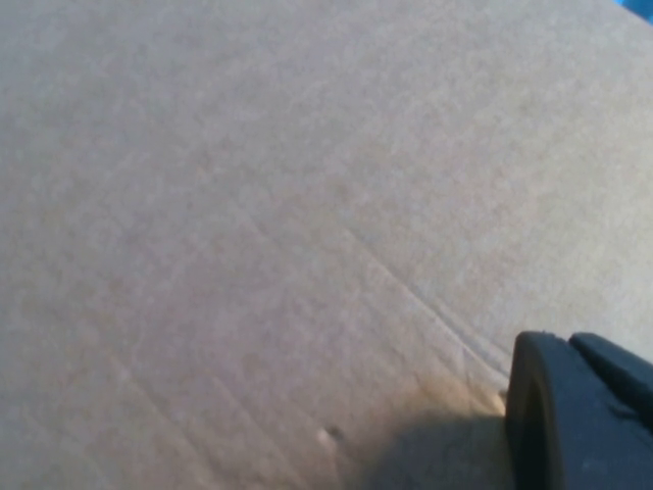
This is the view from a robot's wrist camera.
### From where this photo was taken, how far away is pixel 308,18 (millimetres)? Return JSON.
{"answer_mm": 167}

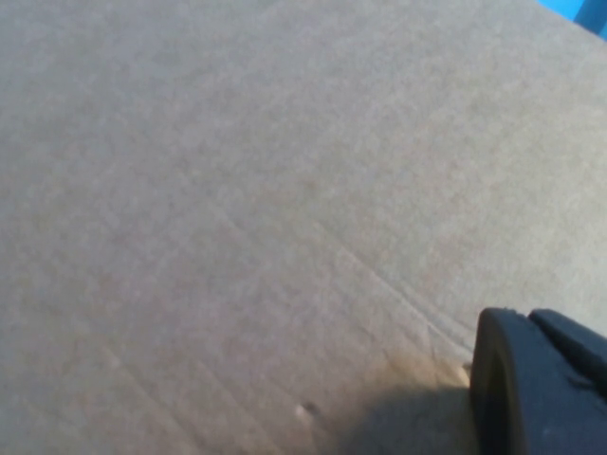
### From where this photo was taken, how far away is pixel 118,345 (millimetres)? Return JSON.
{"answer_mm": 117}

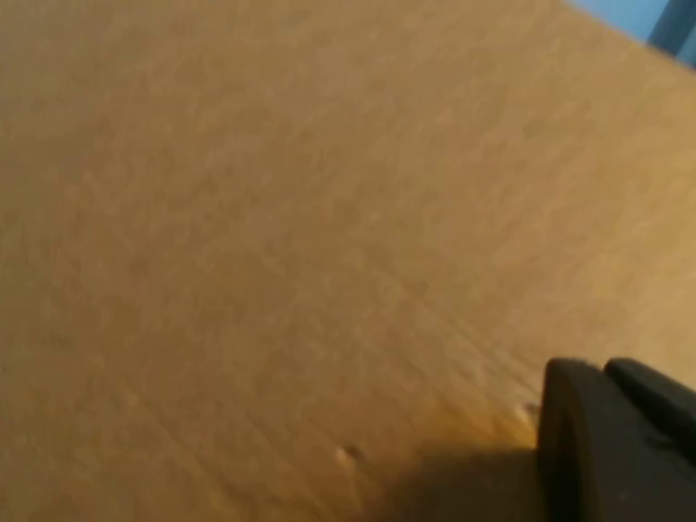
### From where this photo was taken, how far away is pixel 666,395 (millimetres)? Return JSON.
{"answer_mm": 97}

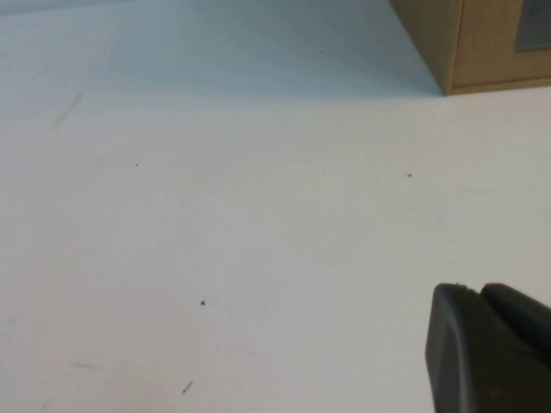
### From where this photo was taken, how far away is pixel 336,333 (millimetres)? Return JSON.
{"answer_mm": 267}

